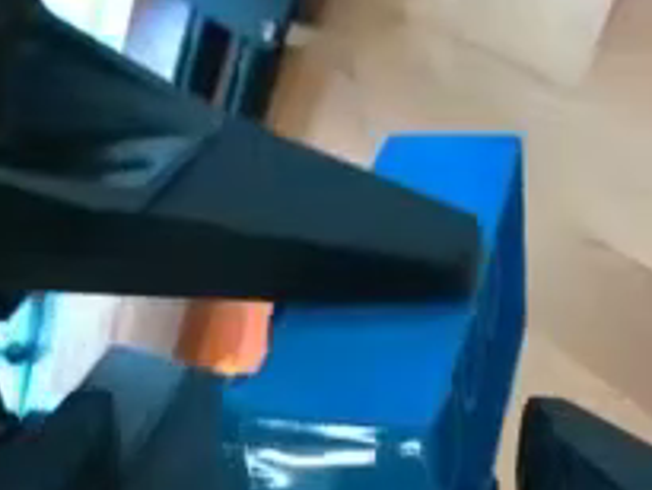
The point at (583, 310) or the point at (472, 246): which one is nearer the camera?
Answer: point at (472, 246)
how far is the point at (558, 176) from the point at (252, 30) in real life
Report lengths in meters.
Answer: 0.206
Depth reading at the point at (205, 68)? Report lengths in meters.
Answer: 0.599
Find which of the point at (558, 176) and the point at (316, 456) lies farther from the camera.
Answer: point at (558, 176)
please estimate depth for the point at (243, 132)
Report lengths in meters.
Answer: 0.134
